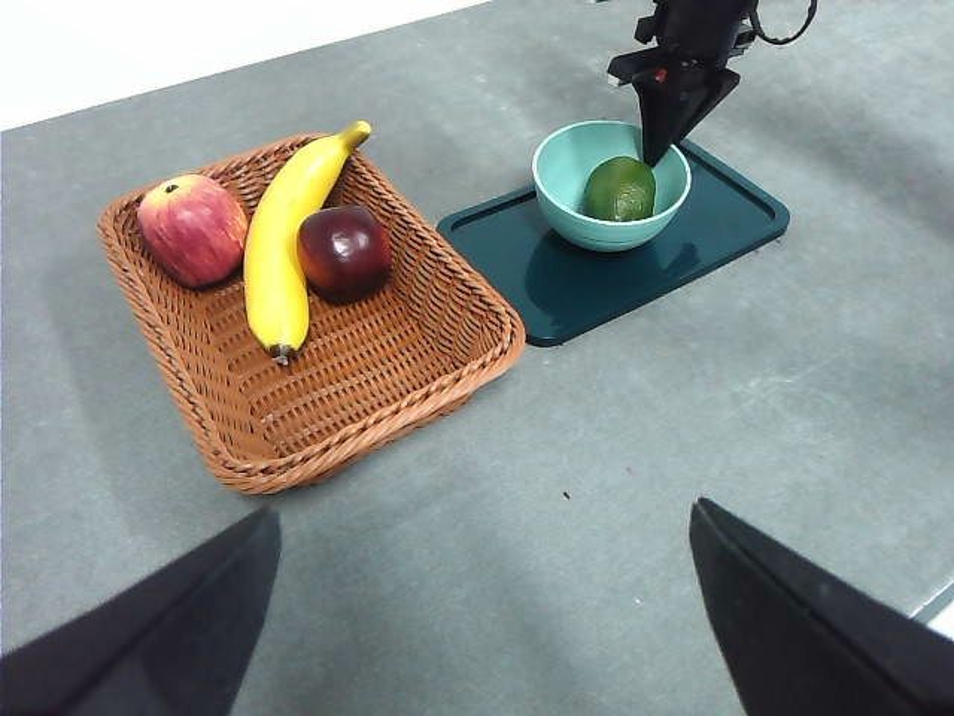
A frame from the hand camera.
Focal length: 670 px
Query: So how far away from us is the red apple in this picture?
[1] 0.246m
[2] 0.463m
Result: [2] 0.463m
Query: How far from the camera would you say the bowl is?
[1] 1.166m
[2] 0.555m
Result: [2] 0.555m
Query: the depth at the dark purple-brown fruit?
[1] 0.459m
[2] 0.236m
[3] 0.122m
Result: [1] 0.459m
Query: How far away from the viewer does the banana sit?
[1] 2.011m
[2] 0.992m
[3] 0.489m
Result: [3] 0.489m
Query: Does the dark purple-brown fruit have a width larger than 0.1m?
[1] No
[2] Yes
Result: [1] No
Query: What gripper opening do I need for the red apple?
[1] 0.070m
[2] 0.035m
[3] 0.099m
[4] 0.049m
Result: [1] 0.070m
